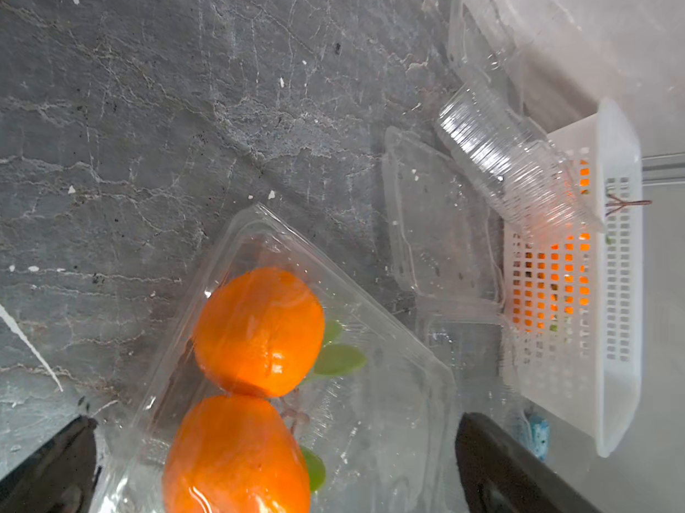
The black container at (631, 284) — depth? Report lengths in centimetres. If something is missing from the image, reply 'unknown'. unknown
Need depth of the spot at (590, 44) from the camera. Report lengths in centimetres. 48.8 cm
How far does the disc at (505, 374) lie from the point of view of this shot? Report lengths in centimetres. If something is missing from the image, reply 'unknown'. unknown
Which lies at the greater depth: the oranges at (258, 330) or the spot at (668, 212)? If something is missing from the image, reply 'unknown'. the spot at (668, 212)
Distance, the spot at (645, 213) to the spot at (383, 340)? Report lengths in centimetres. 62.0 cm
